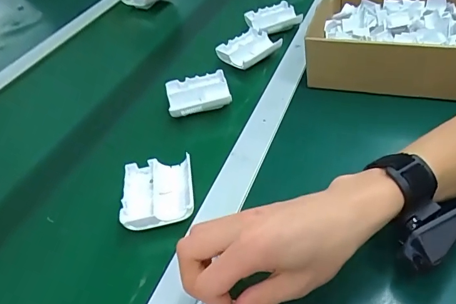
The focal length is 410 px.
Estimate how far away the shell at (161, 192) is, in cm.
41.9
